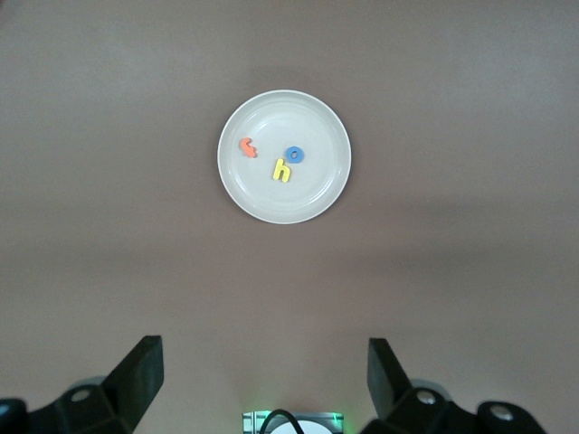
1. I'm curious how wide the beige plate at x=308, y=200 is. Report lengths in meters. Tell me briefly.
About 0.200 m.
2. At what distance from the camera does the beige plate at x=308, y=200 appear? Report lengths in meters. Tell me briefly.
Estimated at 0.556 m.
